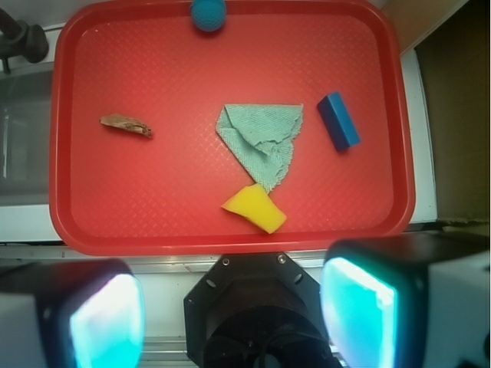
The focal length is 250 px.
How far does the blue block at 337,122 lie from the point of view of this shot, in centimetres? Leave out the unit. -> 26.6
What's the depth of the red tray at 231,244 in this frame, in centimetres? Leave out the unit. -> 27.1
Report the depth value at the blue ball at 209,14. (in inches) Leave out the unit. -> 10.6
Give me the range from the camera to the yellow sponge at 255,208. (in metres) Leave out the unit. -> 0.260
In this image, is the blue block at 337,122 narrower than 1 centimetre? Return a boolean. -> false
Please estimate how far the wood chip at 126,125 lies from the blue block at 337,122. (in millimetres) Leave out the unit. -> 224
